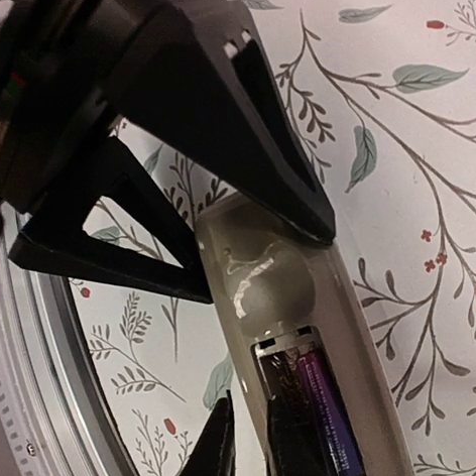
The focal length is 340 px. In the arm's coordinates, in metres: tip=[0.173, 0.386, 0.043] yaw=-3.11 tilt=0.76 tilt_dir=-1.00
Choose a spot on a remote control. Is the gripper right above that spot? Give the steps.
Remote control: pixel (268, 286)
Spot straight below the gripper: (264, 399)
Offset right in the picture: about 0.003 m
Offset up in the picture: about 0.038 m
Picture right, in the arm's axes = (cos(yaw), sin(yaw)) = (cos(-3.11), sin(-3.11)) = (-1.000, -0.032)
Picture up, in the arm's axes = (-sin(yaw), cos(yaw)) = (0.032, -1.000)
Move = offset right * picture right + offset up * picture up = 0.003 * (-1.000, -0.032) + 0.038 * (0.032, -1.000) = (-0.002, -0.038) m
Goal = tip + move = (0.173, 0.386) + (-0.002, -0.038) = (0.171, 0.348) m
Distance to move = sqrt((-0.002)^2 + (-0.038)^2) = 0.038 m
Lined up (within 0.02 m)? 0.038 >= 0.02, so no
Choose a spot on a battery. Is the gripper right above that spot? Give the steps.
Battery: pixel (329, 423)
Spot straight below the gripper: (264, 399)
Offset right in the picture: about 0.023 m
Offset up in the picture: about -0.006 m
Picture right, in the arm's axes = (cos(yaw), sin(yaw)) = (cos(-3.11), sin(-3.11)) = (-1.000, -0.032)
Picture up, in the arm's axes = (-sin(yaw), cos(yaw)) = (0.032, -1.000)
Move = offset right * picture right + offset up * picture up = 0.023 * (-1.000, -0.032) + (-0.006) * (0.032, -1.000) = (-0.023, 0.005) m
Goal = tip + move = (0.173, 0.386) + (-0.023, 0.005) = (0.150, 0.391) m
Distance to move = sqrt((-0.023)^2 + 0.005^2) = 0.024 m
Lined up (within 0.02 m)? 0.024 >= 0.02, so no
